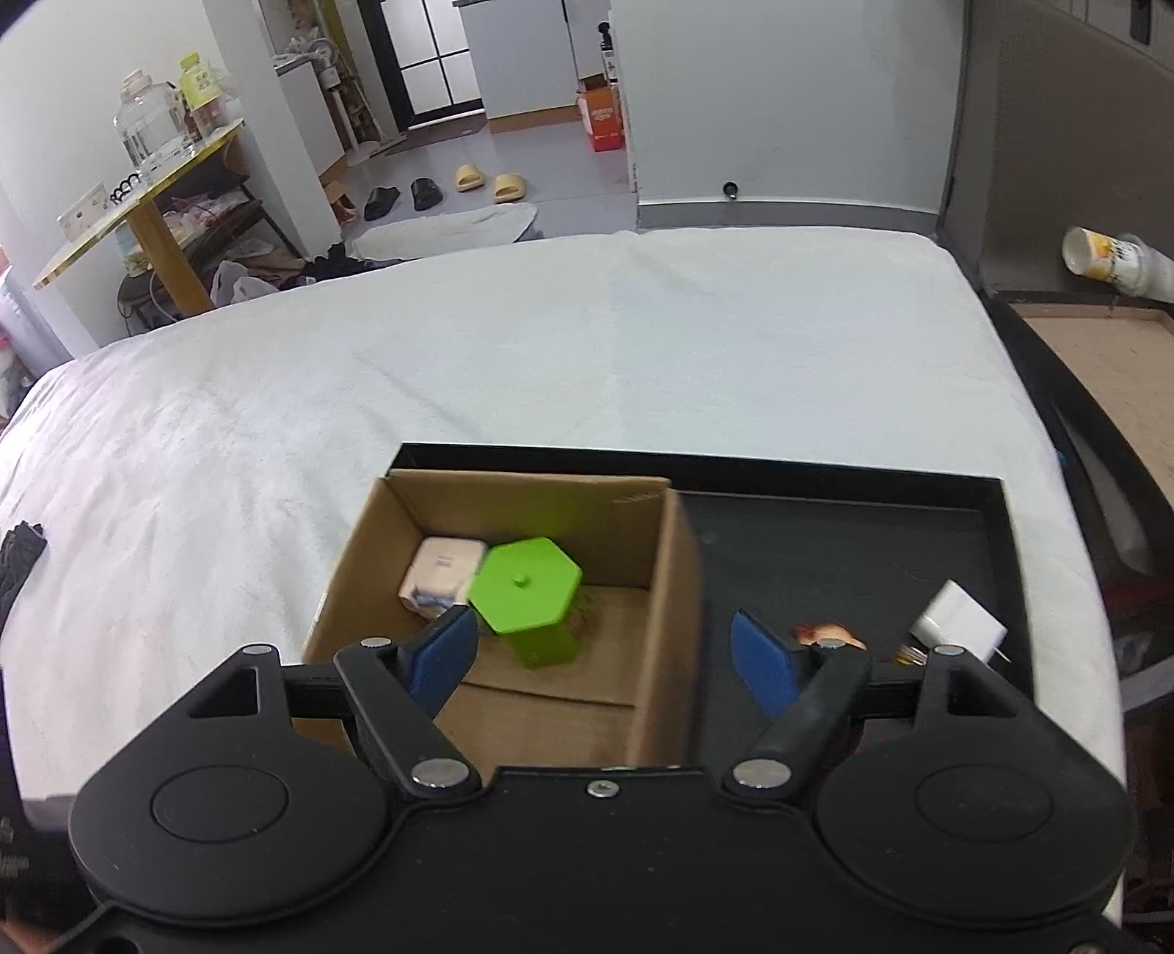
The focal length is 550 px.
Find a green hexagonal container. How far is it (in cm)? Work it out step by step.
Location: (523, 594)
Edge pixels: (521, 662), (527, 539)
Size in the image = √((527 - 521)² + (662 - 539)²) = 123 px
True size ≈ 6.0 cm
Depth = focal length · true size / size in the image = 550 · 6.0 / 123 = 26.8 cm
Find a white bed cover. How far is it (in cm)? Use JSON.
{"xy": [197, 468], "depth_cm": 43.8}
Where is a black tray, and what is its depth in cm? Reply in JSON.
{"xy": [858, 548], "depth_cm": 28.9}
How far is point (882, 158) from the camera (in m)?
1.109
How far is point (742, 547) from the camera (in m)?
0.303
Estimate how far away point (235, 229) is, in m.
1.142
